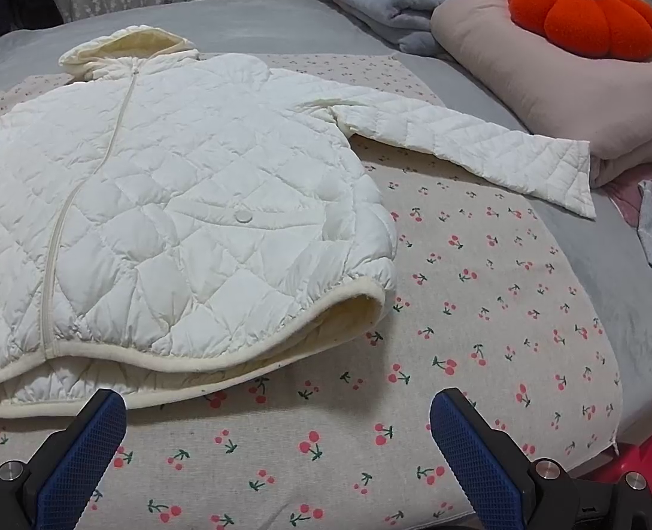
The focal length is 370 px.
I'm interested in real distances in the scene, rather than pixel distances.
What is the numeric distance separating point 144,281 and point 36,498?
0.175 m

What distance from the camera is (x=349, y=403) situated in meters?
0.225

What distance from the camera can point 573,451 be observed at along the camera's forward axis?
0.695 feet

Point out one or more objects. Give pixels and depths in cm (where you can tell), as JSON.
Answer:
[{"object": "orange pumpkin cushion", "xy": [582, 15]}, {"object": "pink folded blanket", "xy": [576, 93]}, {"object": "jacket", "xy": [133, 224], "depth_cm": 23.4}, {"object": "straight sleeve", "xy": [474, 146], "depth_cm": 43.7}]

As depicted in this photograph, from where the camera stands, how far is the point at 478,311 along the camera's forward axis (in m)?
0.289

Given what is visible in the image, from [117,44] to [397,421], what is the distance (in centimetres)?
72.6

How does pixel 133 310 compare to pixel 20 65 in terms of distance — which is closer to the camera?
pixel 133 310

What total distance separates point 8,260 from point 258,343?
212 mm

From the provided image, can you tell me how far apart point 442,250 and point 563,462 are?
0.699ft

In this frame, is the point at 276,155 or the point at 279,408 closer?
the point at 279,408

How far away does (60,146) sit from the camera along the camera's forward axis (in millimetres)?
323

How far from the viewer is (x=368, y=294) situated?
0.569 feet

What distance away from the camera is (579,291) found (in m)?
0.320

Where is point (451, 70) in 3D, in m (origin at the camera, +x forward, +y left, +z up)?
(0.720, -0.294, 0.435)

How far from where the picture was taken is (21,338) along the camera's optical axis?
168 mm

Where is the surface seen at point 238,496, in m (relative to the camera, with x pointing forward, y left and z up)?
(0.177, 0.046, -0.131)

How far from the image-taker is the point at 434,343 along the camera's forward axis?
264 mm
